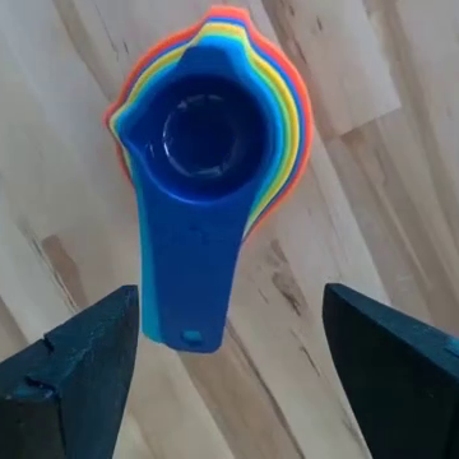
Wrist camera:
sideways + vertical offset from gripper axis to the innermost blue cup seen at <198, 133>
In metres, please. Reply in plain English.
To center the innermost blue cup seen at <198, 133> on the tool axis, the gripper moves 0.01m to the left and 0.03m up.
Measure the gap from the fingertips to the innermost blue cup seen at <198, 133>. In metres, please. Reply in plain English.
The distance separating the innermost blue cup seen at <198, 133> from the fingertips is 0.09m.
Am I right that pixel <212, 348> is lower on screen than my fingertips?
Yes.
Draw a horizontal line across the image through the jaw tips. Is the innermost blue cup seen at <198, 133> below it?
No.
